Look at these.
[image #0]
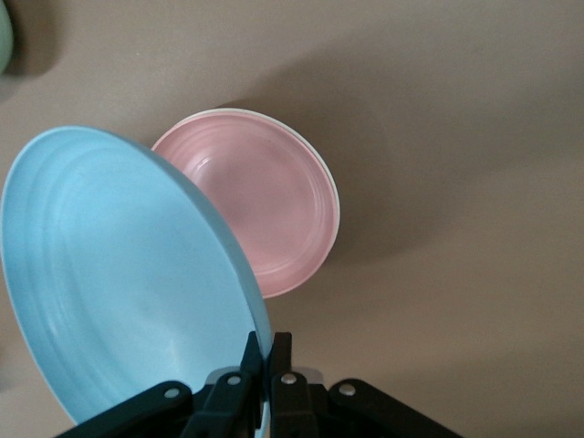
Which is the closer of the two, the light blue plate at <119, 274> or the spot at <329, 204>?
The light blue plate at <119, 274>.
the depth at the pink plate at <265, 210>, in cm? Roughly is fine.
Around 34 centimetres.
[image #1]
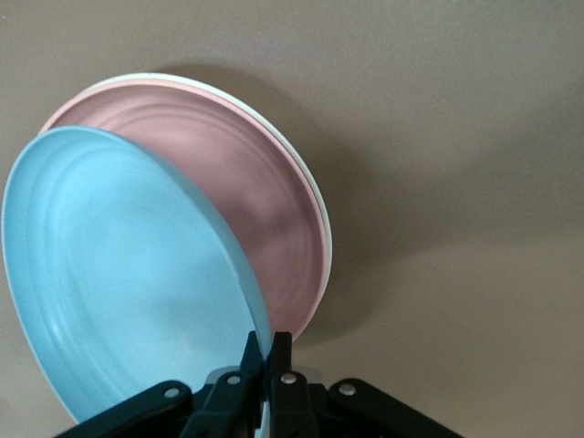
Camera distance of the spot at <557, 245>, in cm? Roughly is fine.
Around 20 centimetres.
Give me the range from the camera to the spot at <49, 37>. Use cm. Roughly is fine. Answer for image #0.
Around 33 centimetres.
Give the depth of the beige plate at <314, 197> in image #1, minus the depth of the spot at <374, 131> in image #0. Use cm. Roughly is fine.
-13 centimetres.
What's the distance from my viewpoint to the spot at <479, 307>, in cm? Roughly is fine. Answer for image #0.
Around 39 centimetres.
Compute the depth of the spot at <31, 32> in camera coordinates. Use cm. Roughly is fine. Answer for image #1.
Around 21 centimetres.
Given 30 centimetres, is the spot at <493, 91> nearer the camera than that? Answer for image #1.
Yes.
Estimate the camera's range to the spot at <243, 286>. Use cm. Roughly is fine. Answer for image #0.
Around 14 centimetres.
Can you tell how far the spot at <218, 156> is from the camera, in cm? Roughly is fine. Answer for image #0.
Around 33 centimetres.
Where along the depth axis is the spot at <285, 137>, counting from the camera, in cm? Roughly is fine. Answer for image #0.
Around 31 centimetres.
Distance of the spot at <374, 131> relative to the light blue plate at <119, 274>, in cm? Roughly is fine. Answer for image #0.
Around 24 centimetres.
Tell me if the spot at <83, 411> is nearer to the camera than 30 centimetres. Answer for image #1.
Yes.
